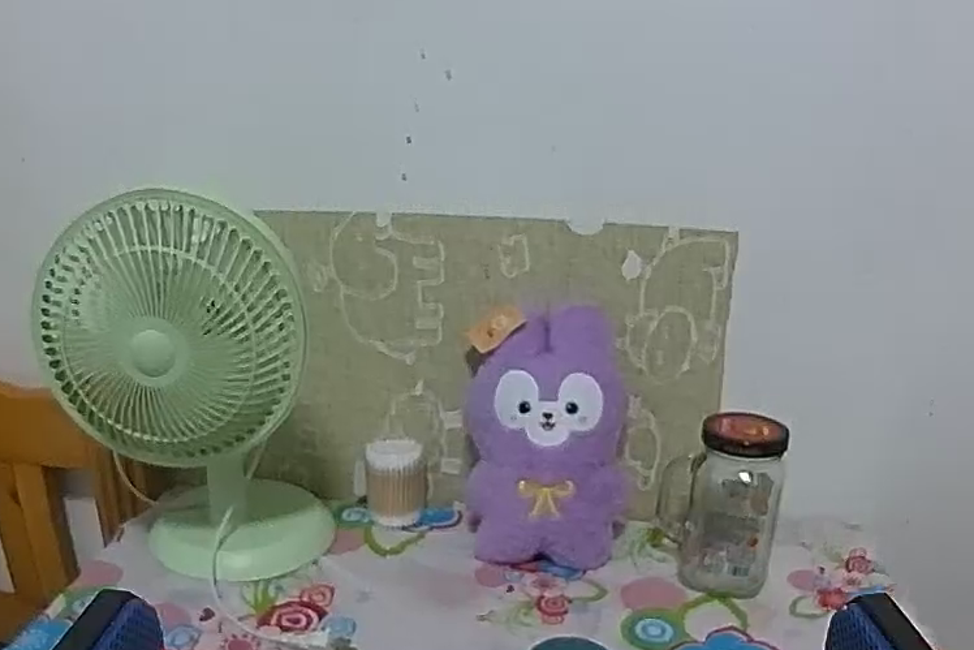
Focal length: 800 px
After a quarter turn clockwise of the image, which of the green fan or the purple plush lies closer to the left edge?
Answer: the purple plush
To move the view from the green fan over to the purple plush, should the frame pan right or left?
Answer: right
If a flashlight at the green fan were aimed straight at the purple plush, which way across the photo would its beam point, left or right?
Answer: right
